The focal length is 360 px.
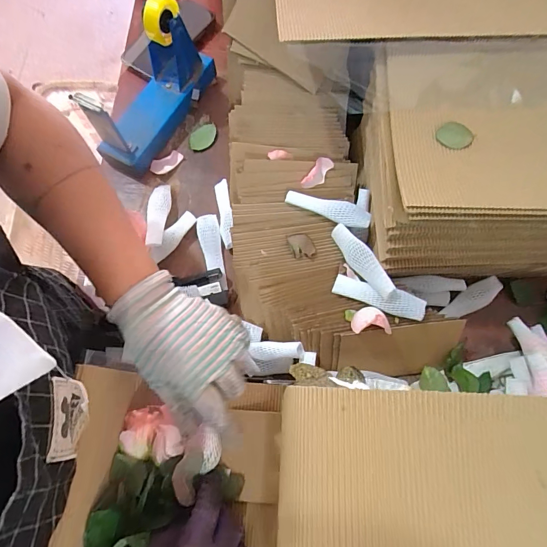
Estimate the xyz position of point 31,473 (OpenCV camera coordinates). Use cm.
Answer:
(-11.3, 9.3, 16.8)

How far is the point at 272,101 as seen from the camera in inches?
18.41

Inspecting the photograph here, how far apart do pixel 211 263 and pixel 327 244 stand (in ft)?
0.475

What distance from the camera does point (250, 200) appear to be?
438mm

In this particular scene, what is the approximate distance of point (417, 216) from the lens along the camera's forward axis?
12.37 inches

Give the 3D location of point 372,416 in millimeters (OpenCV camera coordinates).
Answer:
(58, 83, 211)

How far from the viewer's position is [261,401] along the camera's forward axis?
0.365m

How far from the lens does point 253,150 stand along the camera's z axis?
454 mm

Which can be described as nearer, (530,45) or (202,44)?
(530,45)

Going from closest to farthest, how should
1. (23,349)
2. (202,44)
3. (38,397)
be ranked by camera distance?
(23,349)
(38,397)
(202,44)

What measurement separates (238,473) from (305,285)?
0.199 m

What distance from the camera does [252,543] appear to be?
334 millimetres

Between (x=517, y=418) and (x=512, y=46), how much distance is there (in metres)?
0.355

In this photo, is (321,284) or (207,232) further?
(207,232)

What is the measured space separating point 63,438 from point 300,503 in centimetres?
14.2

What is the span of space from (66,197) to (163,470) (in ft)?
0.798

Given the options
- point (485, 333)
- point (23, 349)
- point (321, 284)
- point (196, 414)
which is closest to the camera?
point (23, 349)

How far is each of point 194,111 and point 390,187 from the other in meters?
0.334

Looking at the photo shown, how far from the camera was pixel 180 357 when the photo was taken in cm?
28.0

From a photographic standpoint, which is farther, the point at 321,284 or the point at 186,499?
the point at 321,284

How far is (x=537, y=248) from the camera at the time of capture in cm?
35.3

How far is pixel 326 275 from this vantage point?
405mm

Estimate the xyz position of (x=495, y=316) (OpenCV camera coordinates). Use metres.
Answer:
(0.276, 0.054, 0.448)
